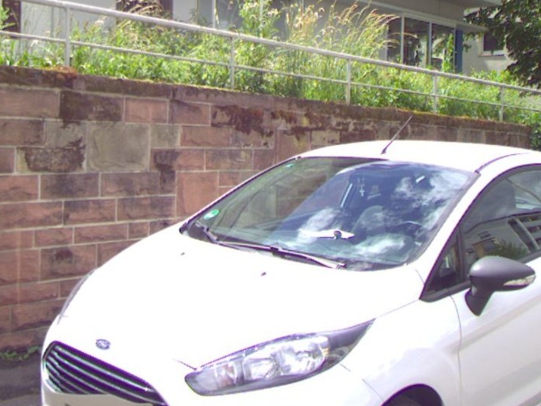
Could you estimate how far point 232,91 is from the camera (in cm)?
560

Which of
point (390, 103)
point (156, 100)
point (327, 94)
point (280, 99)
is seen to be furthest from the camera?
point (390, 103)

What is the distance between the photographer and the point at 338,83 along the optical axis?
23.5ft

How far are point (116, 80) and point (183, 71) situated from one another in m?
1.33

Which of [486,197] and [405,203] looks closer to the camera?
[486,197]

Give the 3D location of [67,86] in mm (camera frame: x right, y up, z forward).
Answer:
(-1252, 690, 4563)

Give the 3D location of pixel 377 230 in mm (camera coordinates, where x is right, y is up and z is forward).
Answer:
(653, -160, 4899)

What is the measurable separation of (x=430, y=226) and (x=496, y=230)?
4.00 feet

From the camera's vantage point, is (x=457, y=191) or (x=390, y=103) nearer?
(x=457, y=191)

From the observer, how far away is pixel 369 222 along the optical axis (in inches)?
193

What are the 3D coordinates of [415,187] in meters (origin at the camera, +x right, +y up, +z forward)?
(0.86, 0.10, 4.78)

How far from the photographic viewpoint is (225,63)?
5.98 metres

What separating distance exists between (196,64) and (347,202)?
1.70 meters

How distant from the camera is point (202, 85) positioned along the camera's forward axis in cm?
539

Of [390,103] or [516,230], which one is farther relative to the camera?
[390,103]

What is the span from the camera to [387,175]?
490 cm

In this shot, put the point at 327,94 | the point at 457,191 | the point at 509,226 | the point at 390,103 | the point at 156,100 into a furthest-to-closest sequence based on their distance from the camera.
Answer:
the point at 390,103
the point at 327,94
the point at 156,100
the point at 509,226
the point at 457,191

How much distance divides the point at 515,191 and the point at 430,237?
51.4 inches

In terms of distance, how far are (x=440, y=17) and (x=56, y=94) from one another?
52.0 ft

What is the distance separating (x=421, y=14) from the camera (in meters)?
18.3

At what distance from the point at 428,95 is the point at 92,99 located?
16.7 ft

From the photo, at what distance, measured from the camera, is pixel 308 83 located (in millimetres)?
7158

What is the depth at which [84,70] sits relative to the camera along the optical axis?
513 cm
